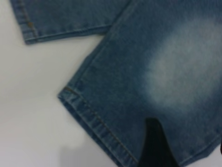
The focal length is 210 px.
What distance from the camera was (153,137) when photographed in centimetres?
9.9

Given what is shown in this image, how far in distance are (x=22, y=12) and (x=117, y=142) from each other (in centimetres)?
22.1

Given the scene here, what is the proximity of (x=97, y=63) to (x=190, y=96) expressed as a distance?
0.448ft

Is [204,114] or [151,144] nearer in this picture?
[151,144]

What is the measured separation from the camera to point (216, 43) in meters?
0.311

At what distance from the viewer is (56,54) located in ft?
0.978

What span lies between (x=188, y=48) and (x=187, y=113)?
92 millimetres

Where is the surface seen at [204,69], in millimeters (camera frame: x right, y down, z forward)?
(130, -23, 305)

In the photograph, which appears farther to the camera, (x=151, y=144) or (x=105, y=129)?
(x=105, y=129)

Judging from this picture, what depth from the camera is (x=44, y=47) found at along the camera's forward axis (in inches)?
11.72

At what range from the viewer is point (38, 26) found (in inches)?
11.64

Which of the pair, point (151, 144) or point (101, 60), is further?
point (101, 60)

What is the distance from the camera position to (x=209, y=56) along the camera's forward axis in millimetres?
308

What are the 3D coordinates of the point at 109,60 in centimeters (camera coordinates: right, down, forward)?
(-0.5, -3.5, 29.3)

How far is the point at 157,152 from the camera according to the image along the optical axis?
87 mm

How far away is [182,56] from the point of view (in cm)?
30.3

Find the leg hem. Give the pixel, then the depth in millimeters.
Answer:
(97, 121), 292 millimeters

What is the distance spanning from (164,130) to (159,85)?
0.206 ft
